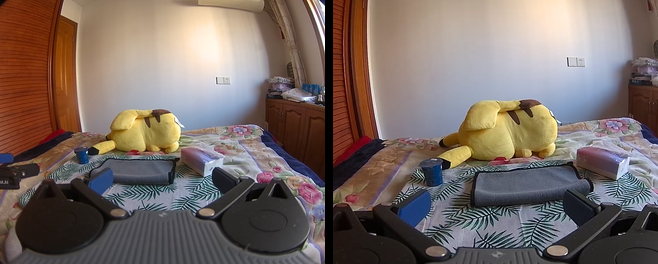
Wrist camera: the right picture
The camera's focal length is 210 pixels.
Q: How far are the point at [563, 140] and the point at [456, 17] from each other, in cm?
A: 141.1 cm
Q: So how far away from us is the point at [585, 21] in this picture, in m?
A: 1.585 m
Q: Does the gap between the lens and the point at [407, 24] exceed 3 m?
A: No
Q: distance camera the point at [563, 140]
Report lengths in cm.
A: 90.7 cm
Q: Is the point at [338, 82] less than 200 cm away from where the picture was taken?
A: Yes
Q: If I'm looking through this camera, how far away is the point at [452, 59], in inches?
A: 66.3 in
